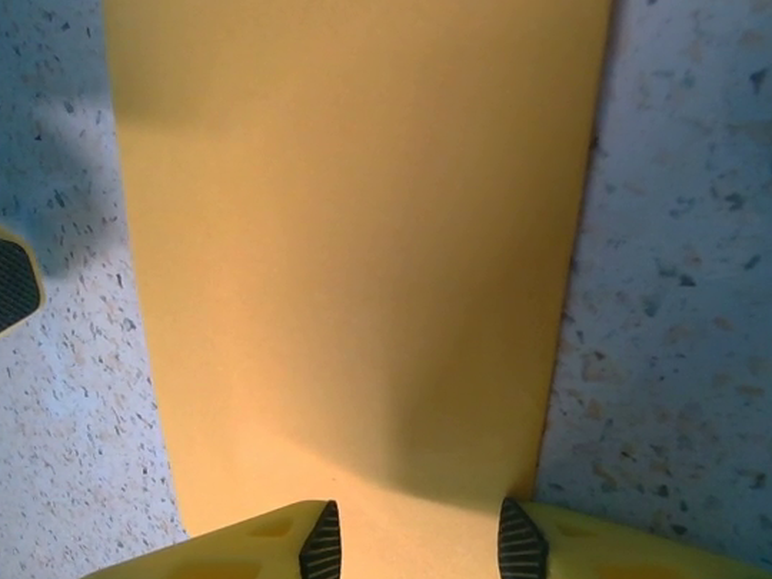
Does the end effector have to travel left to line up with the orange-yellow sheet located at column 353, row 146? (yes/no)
yes
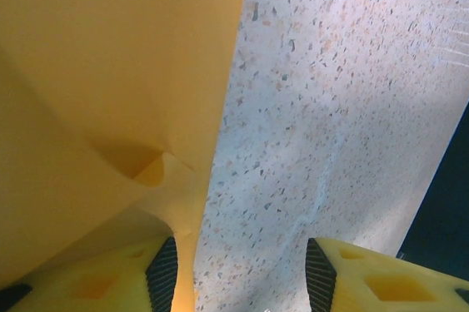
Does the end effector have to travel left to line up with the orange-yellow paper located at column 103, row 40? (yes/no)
yes
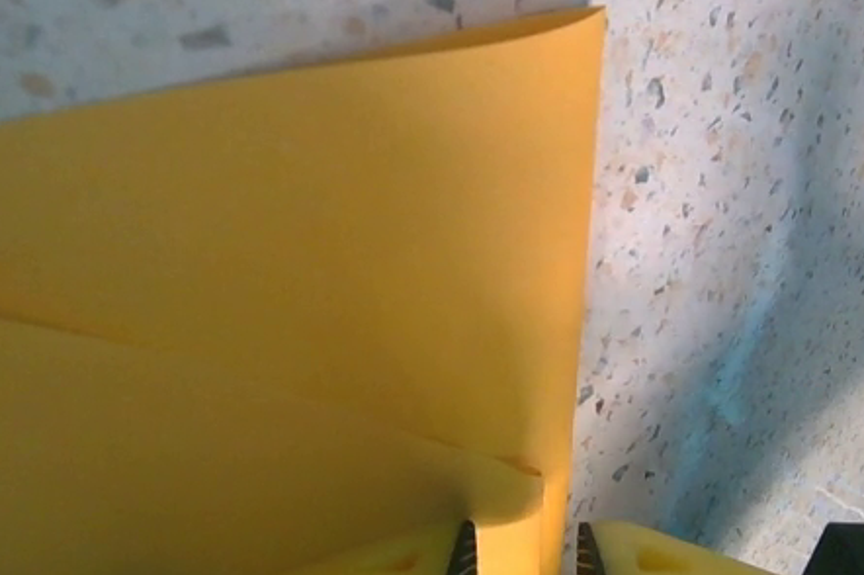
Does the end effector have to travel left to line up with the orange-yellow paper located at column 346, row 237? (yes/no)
yes
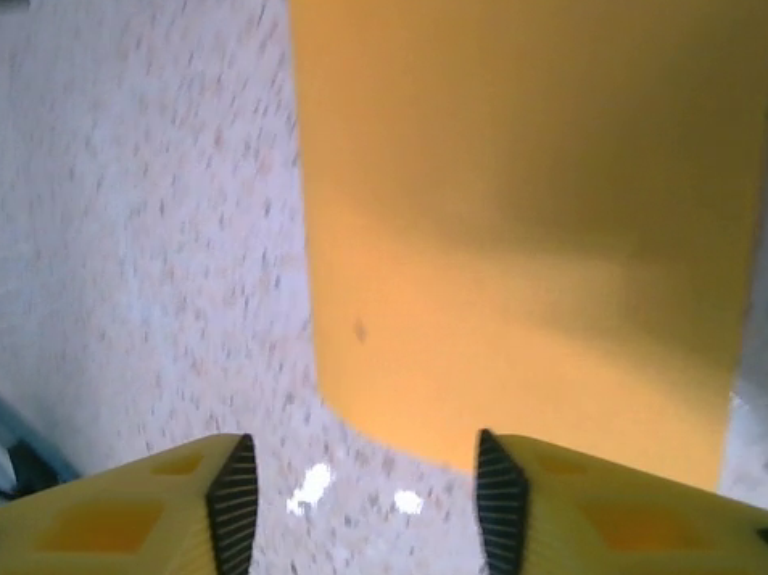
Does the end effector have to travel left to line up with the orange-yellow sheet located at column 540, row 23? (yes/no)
no
